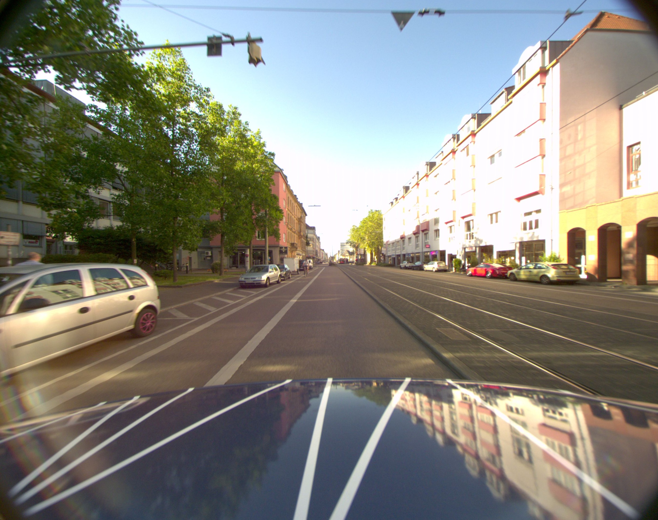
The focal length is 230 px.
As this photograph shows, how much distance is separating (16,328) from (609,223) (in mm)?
24057

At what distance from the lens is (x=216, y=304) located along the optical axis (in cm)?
940

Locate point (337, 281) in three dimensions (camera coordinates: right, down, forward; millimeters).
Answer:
(464, 1277, 15595)

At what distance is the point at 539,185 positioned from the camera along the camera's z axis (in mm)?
17633

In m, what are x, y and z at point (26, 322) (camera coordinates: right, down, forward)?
(-4.05, 0.80, 3.09)

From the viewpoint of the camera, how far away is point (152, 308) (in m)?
5.27

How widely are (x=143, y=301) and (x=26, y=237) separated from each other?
80.2ft

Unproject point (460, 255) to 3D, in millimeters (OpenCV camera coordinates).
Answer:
(16457, -854, 29256)

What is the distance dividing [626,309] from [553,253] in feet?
44.6

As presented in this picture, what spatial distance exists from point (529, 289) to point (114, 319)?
14896 millimetres

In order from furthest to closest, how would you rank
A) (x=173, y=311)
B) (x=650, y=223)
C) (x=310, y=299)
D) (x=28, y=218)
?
1. (x=28, y=218)
2. (x=650, y=223)
3. (x=310, y=299)
4. (x=173, y=311)

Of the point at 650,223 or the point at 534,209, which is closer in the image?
the point at 650,223

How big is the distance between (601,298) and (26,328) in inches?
601

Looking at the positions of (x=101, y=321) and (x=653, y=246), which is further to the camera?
(x=653, y=246)

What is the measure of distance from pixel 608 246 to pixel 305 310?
898 inches

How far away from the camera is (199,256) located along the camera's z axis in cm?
3707

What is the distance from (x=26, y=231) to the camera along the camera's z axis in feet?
58.4

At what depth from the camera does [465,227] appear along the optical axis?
93.0 ft

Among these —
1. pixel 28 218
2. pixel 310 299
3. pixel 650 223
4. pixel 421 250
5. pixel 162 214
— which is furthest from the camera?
pixel 421 250

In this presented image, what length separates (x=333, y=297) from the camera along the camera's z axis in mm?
9268

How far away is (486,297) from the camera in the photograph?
8268 mm

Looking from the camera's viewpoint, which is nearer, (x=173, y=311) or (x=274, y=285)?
(x=173, y=311)

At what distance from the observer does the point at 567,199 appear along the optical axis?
1664cm
